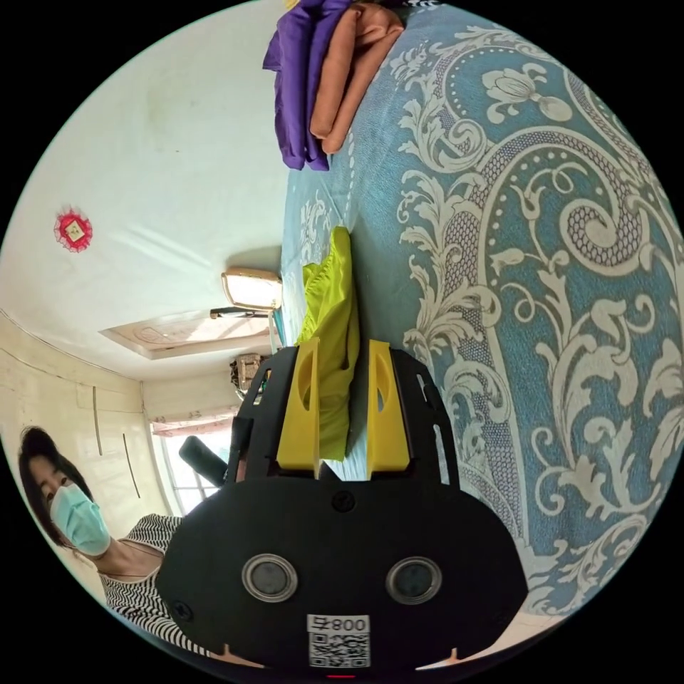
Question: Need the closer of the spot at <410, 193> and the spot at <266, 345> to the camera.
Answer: the spot at <410, 193>

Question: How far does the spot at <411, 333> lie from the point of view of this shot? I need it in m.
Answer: 0.183 meters

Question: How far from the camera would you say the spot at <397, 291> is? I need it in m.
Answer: 0.194 meters

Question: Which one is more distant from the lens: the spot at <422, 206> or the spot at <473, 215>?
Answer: the spot at <422, 206>

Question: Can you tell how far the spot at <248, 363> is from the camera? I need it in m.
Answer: 2.983 meters

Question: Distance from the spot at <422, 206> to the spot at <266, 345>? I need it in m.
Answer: 3.075 meters

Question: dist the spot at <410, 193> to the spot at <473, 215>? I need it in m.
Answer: 0.076 meters

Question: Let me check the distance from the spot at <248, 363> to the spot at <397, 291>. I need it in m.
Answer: 3.232 meters

